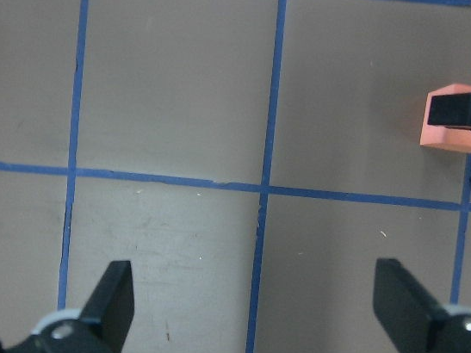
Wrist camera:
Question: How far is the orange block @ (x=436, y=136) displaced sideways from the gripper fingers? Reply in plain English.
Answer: The arm's lateral step to align the jaws with the orange block @ (x=436, y=136) is 21.9 cm right.

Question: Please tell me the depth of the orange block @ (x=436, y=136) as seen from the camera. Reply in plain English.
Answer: The picture puts the orange block @ (x=436, y=136) at a depth of 45.0 cm.

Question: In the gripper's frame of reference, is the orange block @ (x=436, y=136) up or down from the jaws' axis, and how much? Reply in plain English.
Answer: In the gripper's frame, the orange block @ (x=436, y=136)'s up/down displacement from the approach line is 1.4 cm up.

